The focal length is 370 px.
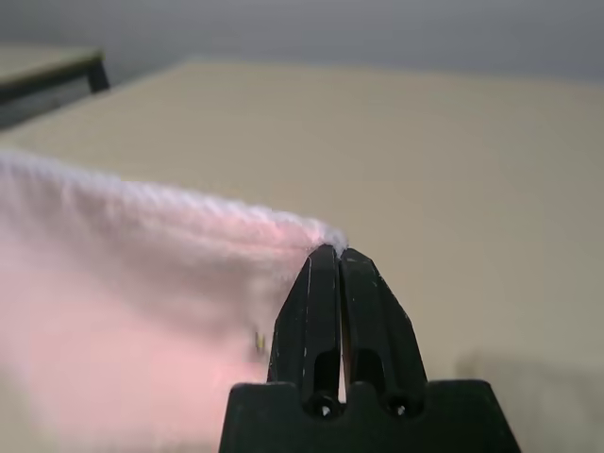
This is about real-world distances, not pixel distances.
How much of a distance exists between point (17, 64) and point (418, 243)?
1.365 meters

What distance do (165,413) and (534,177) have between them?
497 mm

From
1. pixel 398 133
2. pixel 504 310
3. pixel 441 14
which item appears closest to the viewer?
pixel 504 310

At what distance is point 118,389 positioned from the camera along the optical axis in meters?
0.235

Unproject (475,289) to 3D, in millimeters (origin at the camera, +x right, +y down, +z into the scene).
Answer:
(157, 55, 325)

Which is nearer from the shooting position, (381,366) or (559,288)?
(381,366)

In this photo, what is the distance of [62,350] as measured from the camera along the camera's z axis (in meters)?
0.261

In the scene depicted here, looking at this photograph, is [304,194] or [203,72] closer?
[304,194]

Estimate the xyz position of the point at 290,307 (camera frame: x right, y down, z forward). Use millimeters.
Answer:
(-2, 20, 95)

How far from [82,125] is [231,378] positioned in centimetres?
67.9

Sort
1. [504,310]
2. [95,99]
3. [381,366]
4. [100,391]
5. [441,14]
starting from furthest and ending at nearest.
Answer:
1. [441,14]
2. [95,99]
3. [504,310]
4. [100,391]
5. [381,366]

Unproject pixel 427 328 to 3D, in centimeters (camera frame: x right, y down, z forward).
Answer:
(10.3, 8.0, 29.3)

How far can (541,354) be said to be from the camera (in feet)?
0.892

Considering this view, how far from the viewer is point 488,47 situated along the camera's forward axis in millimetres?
1107

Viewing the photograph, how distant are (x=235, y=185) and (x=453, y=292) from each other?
0.978 feet

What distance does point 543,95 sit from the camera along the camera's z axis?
29.07 inches

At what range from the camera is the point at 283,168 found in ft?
1.730

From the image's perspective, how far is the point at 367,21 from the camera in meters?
1.205

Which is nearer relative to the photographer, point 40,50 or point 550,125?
point 550,125

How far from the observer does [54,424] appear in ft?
0.736

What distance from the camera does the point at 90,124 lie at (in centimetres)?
71.5

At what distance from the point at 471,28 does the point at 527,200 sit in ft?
2.954

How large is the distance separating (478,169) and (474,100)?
0.998 ft
